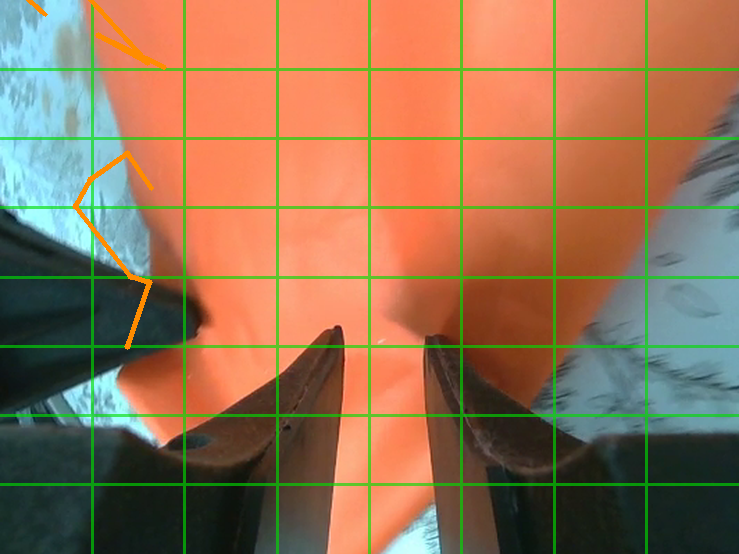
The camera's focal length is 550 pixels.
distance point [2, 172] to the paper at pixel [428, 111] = 447 mm.
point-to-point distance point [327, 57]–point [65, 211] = 269 mm.
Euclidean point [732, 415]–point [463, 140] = 80 mm.
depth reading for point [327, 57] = 154 mm.
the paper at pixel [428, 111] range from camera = 134 mm.
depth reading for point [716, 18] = 93 mm.
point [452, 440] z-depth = 87 mm.
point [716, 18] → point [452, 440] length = 86 mm.
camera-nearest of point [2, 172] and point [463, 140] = Point [463, 140].
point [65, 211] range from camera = 352 mm.
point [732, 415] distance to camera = 101 mm.
